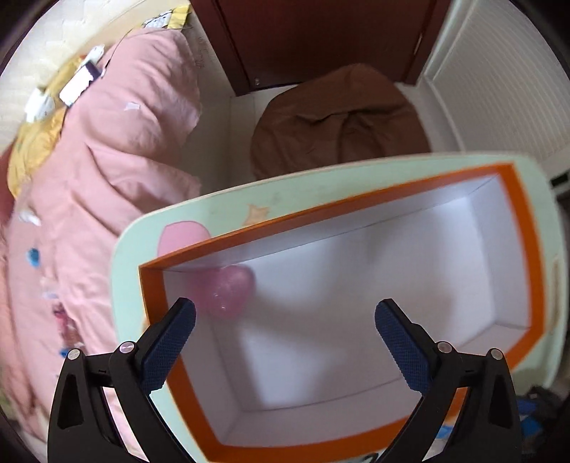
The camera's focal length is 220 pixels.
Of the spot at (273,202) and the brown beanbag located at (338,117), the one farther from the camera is the brown beanbag located at (338,117).
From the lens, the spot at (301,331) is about 5.6 inches away.
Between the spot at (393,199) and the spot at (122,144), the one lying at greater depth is the spot at (122,144).
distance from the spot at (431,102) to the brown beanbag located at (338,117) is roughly 21.9 inches
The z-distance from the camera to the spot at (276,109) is 20.8 inches.
